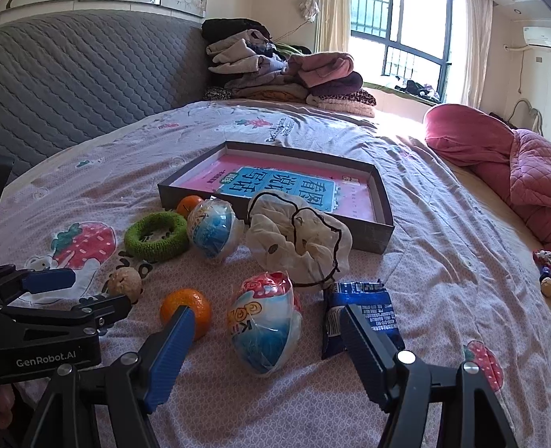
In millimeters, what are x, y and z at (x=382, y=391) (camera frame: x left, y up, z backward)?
(-36, -54, -60)

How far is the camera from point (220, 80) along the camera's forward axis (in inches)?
51.28

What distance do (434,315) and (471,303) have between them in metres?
0.075

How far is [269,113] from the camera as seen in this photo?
0.848 m

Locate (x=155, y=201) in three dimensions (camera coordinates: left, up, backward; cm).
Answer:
(17.4, 3.5, -32.4)

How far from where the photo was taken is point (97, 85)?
23.78 inches

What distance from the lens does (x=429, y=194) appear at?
0.427 meters

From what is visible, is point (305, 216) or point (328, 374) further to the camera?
point (305, 216)

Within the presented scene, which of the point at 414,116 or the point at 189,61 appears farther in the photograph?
the point at 414,116

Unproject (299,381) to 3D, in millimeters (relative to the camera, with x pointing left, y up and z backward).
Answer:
(-17, -106, -140)

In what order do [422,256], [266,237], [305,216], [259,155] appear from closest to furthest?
[266,237]
[305,216]
[422,256]
[259,155]

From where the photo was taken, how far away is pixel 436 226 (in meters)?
0.313

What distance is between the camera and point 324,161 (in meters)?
0.457

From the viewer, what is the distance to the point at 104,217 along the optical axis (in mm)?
279

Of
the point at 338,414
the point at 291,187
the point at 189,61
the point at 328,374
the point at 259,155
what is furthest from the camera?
the point at 189,61

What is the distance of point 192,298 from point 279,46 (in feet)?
6.921

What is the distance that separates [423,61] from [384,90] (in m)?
1.120

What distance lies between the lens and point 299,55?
1122mm

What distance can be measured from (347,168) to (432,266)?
260 millimetres

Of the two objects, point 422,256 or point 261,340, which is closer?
point 261,340

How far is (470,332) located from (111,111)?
1123mm

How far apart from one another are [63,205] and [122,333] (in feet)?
0.970

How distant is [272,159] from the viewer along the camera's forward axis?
477mm
